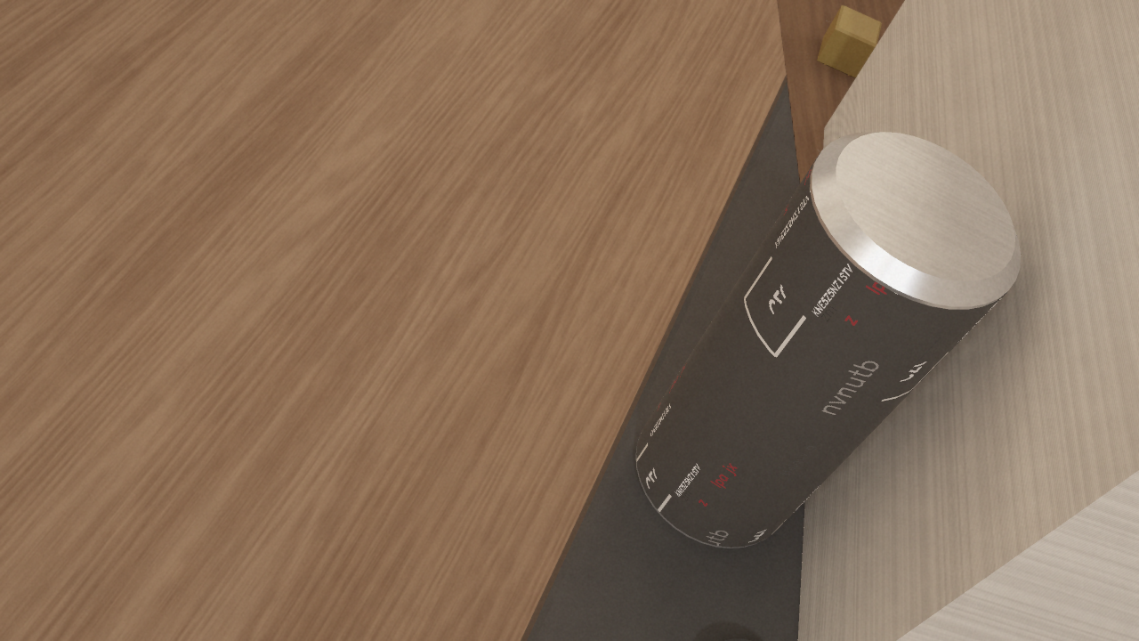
(1) How far from the camera would you say the cube at (x=849, y=41) is? Reply in plain English.
Solution: I'd say 19.3 inches.
(2) What depth does the camera see the surface at (x=973, y=467) at? Reply in plain English.
Solution: Depth: 10.2 inches.
(3) Depth to the can at (x=826, y=333), please. Reply in plain English.
Solution: That's 10.0 inches.
(4) the depth at the surface at (x=1043, y=368)? Reply in plain English.
Solution: Depth: 9.5 inches.
(5) hey which is further back, the surface at (x=832, y=605) or the surface at (x=52, y=436)
Reply in plain English.
Solution: The surface at (x=52, y=436) is more distant.
(6) The surface at (x=717, y=28) closer than the surface at (x=982, y=544)?
Solution: No
(7) The surface at (x=813, y=361) is how far from the camera? Reply in plain English.
Solution: It's roughly 10.3 inches from the lens.
